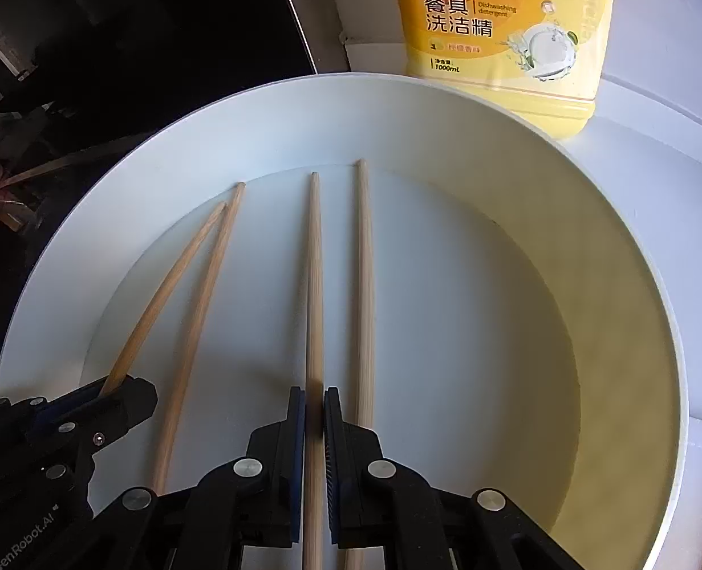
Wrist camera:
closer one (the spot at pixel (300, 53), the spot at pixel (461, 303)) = spot at pixel (461, 303)
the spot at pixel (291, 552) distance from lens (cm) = 10.7
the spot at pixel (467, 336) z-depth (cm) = 14.0
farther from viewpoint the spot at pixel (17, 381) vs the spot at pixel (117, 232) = spot at pixel (117, 232)
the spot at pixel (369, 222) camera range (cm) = 17.2
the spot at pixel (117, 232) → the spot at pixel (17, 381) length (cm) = 10.8
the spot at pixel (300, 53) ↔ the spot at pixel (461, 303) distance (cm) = 20.2
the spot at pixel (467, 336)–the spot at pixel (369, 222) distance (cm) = 7.2
